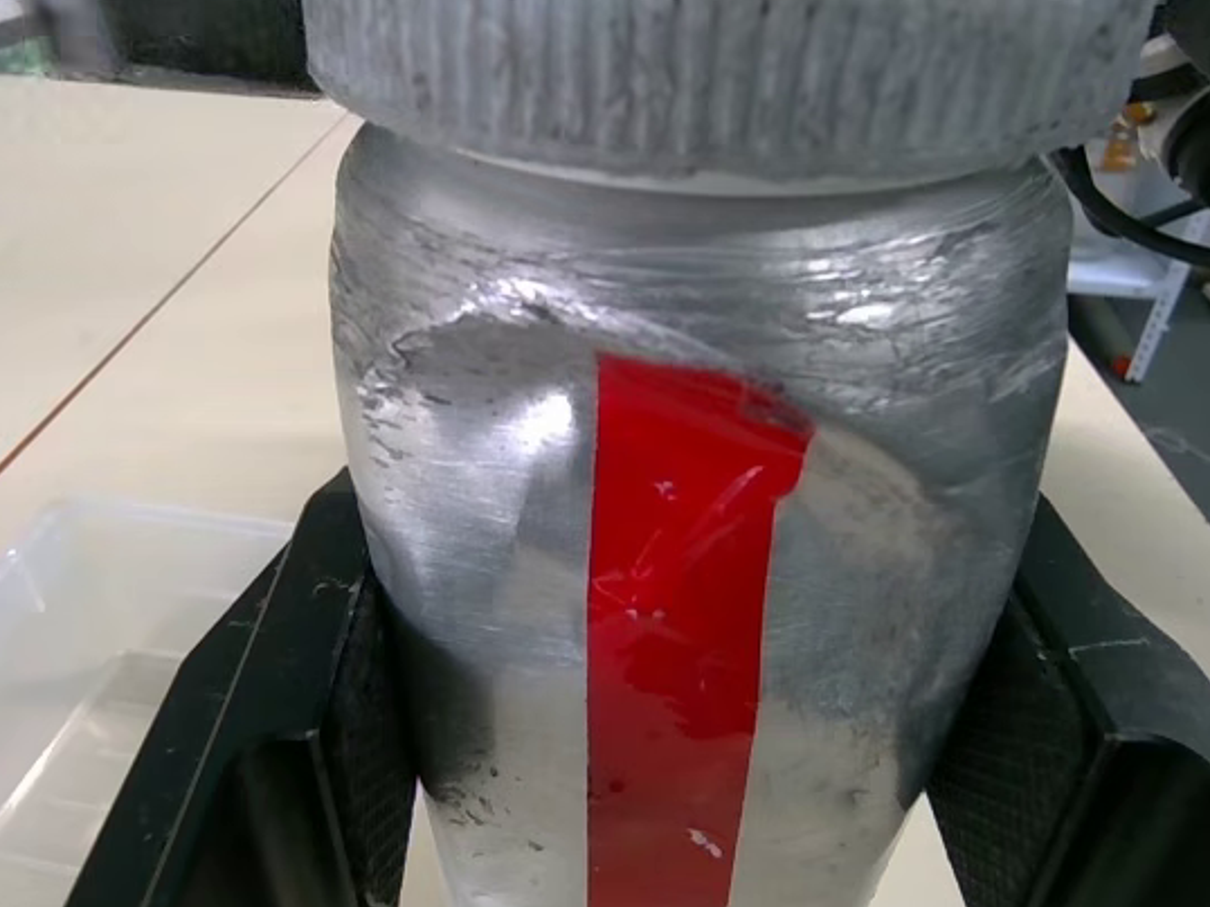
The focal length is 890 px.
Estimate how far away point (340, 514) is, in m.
0.073
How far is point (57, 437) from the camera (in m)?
0.297
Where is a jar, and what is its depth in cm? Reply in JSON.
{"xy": [689, 602], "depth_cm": 5.6}
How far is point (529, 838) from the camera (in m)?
0.070
